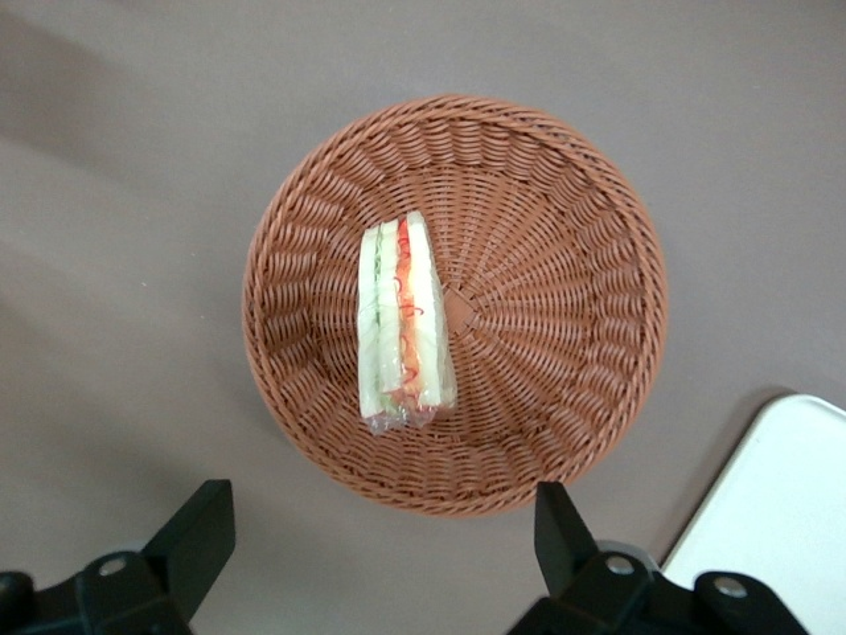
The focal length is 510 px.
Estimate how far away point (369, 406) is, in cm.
28.9
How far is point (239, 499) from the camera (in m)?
0.437
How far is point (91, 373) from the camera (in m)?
0.424
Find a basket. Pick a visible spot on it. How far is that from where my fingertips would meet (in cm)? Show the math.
Where the fingertips would meet: at (388, 488), depth ≈ 16.3 cm
Basket: at (569, 238), depth ≈ 38.4 cm
Forward = object depth − fingertip depth = 38.4 − 16.3 = 22.1 cm
Right of the fingertips ≈ 11.9 cm
Down from the fingertips ≈ -11.7 cm
Distance = √(forward² + right² + down²) = √(22.1² + 11.9² + (-11.7)²) = 27.7 cm
